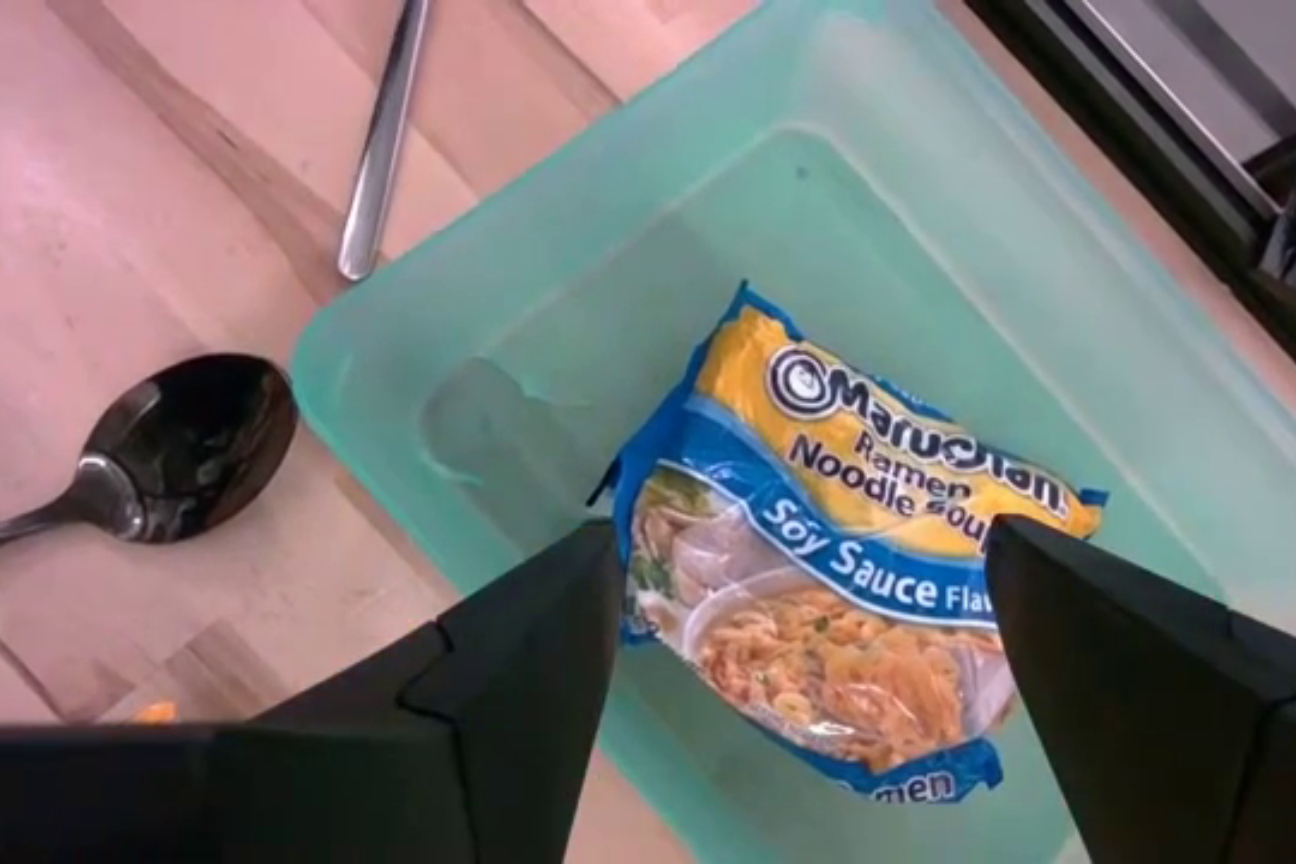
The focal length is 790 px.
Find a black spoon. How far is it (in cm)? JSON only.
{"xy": [138, 469], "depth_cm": 19.8}
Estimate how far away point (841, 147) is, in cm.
26.5
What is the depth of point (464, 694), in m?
0.061
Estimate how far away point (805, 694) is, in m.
0.193
